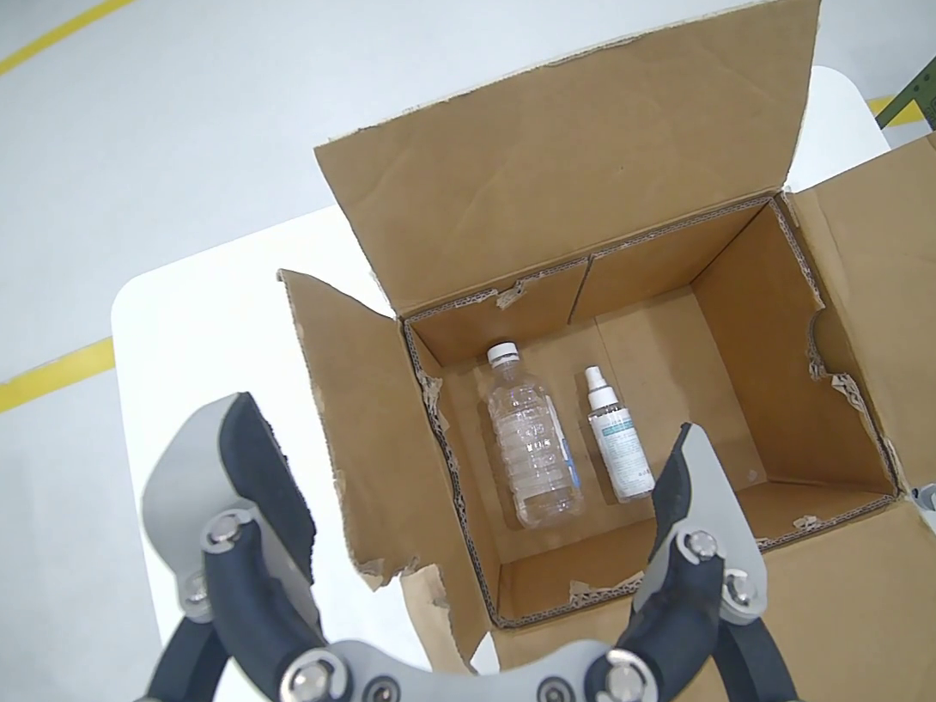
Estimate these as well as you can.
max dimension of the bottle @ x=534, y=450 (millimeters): 186
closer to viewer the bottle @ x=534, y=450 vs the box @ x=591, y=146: box
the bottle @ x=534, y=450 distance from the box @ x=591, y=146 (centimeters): 25
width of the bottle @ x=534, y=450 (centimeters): 7
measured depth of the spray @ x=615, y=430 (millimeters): 394
